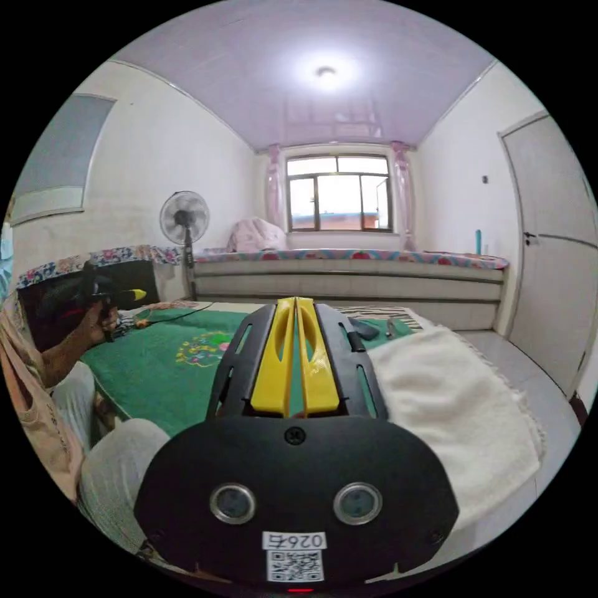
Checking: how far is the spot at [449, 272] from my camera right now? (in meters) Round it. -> 1.26 m
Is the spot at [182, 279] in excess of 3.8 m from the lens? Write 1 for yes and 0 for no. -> 0
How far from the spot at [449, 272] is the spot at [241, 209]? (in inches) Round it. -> 128 in
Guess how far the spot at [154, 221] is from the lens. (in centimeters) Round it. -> 132 cm
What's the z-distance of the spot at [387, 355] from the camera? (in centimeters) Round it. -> 47 cm
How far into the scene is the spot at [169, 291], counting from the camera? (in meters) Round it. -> 1.64 m
